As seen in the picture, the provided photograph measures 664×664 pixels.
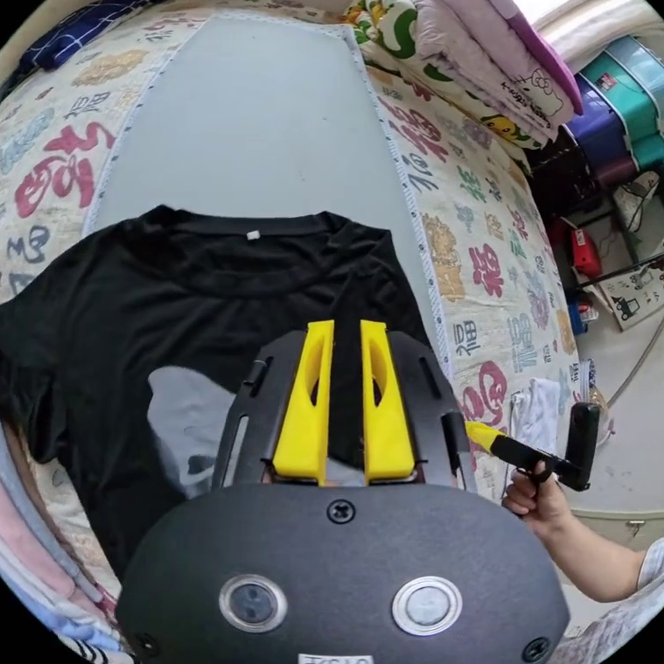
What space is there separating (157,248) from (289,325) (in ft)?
0.748

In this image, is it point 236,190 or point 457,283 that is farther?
point 457,283

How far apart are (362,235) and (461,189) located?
54.0 centimetres

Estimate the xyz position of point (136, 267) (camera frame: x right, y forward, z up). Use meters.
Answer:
(-0.285, 0.281, 0.089)

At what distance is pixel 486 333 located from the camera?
606 mm

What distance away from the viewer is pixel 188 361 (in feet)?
1.002

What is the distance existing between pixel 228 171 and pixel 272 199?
0.101 metres

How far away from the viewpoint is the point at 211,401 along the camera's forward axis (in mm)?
314

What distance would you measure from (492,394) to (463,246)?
17.00 inches

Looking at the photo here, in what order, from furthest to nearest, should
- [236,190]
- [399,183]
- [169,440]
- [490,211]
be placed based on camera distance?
[490,211], [399,183], [236,190], [169,440]

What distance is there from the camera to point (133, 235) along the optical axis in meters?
0.270

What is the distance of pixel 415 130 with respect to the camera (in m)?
0.640

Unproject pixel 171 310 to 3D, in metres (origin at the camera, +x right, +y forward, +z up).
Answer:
(-0.225, 0.302, 0.028)

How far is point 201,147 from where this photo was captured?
1.125 ft

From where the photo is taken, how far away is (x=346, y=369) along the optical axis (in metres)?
0.394

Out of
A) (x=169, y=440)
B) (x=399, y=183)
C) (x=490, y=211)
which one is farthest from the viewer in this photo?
(x=490, y=211)

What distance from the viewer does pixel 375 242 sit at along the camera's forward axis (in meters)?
0.444

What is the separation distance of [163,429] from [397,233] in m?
0.562

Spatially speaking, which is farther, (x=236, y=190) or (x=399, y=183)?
(x=399, y=183)

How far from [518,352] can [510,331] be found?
3.26 inches

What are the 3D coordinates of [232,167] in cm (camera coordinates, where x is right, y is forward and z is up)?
(-18.6, 36.3, 29.4)

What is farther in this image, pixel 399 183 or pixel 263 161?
pixel 399 183

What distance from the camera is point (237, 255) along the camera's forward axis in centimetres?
34.6
